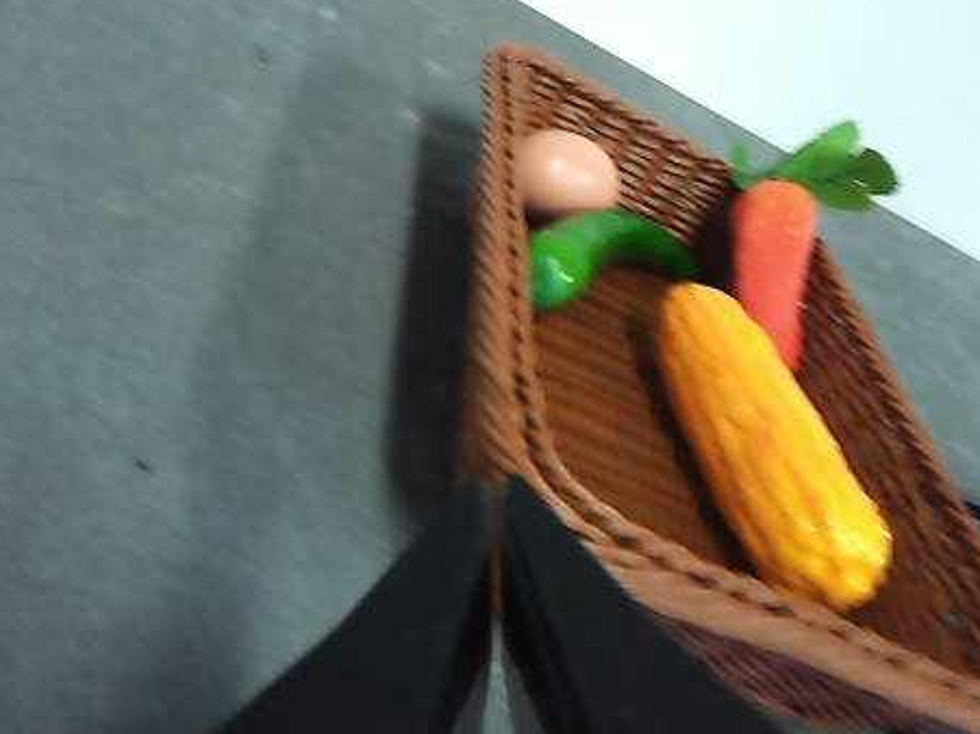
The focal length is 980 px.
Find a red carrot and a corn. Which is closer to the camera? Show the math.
Red carrot: pixel (774, 263), depth ~ 43.7 cm
Corn: pixel (774, 448), depth ~ 33.2 cm
Compare the depths: 33.2 < 43.7
Answer: corn
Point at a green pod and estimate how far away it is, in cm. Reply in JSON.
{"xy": [594, 255], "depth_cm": 39.4}
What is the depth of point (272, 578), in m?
0.247
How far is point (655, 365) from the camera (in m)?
0.413
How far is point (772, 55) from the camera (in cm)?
78.2
